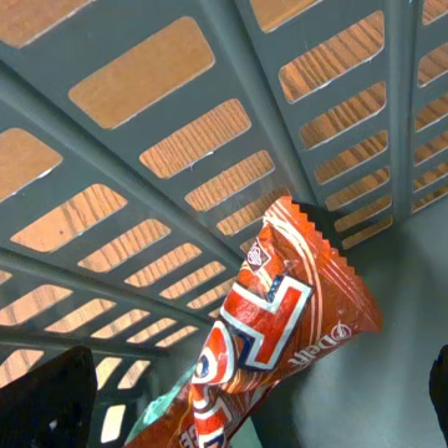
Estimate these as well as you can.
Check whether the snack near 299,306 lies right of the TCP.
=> Yes.
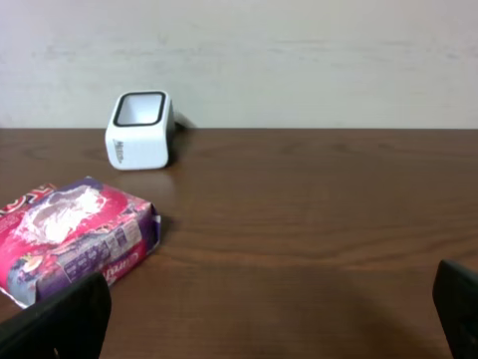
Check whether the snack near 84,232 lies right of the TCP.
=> No.
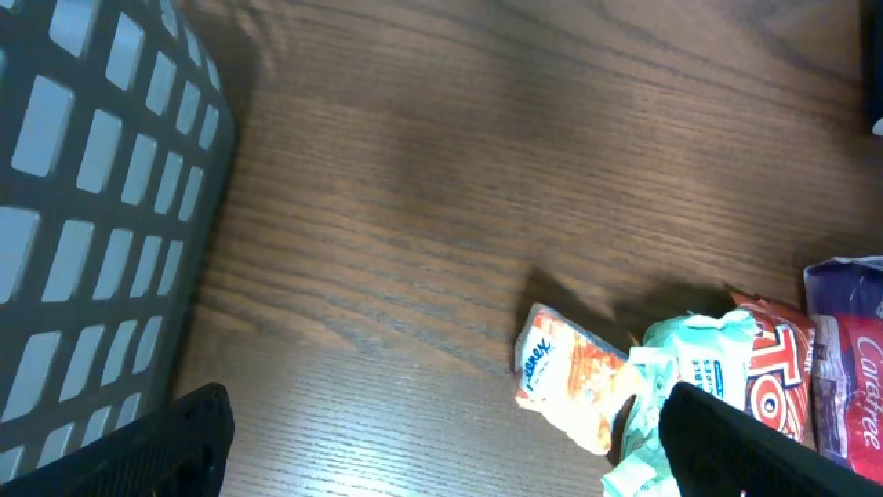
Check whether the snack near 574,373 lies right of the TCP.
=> Yes.
